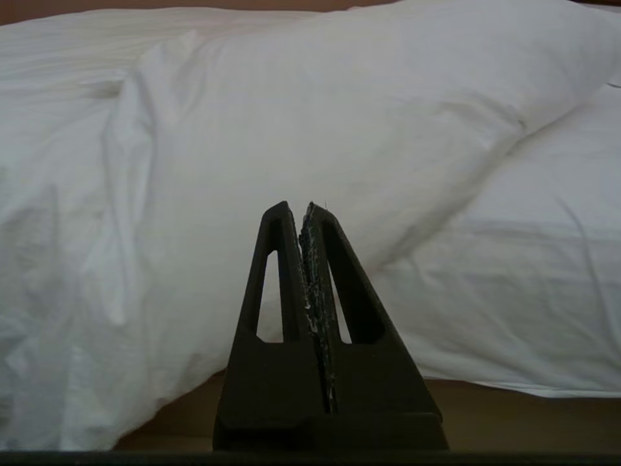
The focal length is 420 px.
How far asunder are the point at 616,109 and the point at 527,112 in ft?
1.323

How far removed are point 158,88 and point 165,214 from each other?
0.177m

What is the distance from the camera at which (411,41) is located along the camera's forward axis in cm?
52.8

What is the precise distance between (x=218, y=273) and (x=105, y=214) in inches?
5.57

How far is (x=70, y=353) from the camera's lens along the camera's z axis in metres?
0.426

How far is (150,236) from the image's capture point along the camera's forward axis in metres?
0.412

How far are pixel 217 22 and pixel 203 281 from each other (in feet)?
3.943

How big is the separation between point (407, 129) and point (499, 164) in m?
0.149

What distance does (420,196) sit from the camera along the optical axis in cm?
44.5

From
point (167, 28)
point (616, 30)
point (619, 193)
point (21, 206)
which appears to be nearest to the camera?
point (21, 206)

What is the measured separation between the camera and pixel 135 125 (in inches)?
18.64

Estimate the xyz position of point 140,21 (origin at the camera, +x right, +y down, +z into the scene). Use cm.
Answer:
(-57.3, -71.3, 136.2)

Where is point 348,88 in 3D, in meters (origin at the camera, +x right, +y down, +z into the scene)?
(0.041, -0.161, 0.475)

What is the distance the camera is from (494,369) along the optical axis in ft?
1.803

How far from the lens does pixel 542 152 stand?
0.593 m

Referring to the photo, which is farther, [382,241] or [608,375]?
[608,375]

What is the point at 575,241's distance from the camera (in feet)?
1.597

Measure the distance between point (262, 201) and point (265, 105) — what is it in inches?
4.77

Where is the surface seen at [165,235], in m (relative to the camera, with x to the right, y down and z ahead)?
(-0.146, 0.002, 0.412)

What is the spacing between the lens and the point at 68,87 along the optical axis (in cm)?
61.8

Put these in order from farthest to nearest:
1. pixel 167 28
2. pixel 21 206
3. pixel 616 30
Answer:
pixel 167 28 > pixel 616 30 > pixel 21 206

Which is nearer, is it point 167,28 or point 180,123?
point 180,123
